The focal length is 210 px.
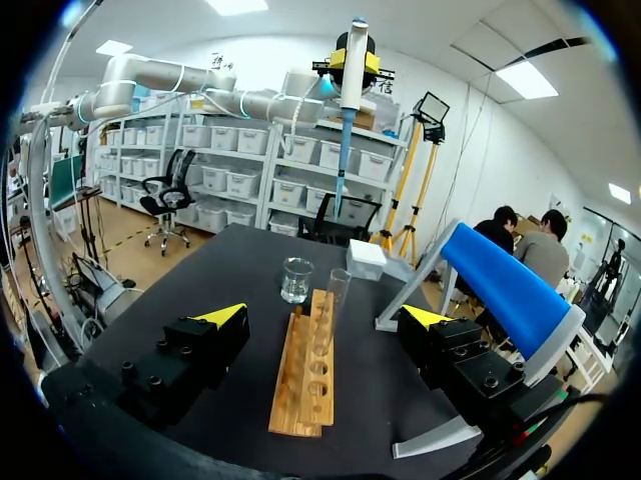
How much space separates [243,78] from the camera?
1.91 metres

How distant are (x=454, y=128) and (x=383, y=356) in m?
2.64

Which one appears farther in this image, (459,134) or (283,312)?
(459,134)

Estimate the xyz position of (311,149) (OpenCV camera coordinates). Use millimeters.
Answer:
(-111, -739, 1734)

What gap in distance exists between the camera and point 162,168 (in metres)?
1.83

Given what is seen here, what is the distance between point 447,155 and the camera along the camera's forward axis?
2087mm

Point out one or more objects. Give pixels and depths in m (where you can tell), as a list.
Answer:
- rack [308,375]: 0.203 m
- beaker [297,281]
- pipette [348,111]: 0.217 m

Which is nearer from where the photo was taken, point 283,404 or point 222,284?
point 283,404

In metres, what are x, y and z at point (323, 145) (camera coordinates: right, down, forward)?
(-0.015, -0.764, 1.704)

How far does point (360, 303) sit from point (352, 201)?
3.643ft

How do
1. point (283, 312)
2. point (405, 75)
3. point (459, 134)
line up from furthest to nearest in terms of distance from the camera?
1. point (459, 134)
2. point (405, 75)
3. point (283, 312)

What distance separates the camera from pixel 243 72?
1.89m

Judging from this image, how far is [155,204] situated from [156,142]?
101.1cm

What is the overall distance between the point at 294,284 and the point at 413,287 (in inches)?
9.27

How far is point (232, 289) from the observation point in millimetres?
430

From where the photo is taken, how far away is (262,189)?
6.142ft

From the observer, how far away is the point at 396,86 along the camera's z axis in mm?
1873

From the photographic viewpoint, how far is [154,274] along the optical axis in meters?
1.30
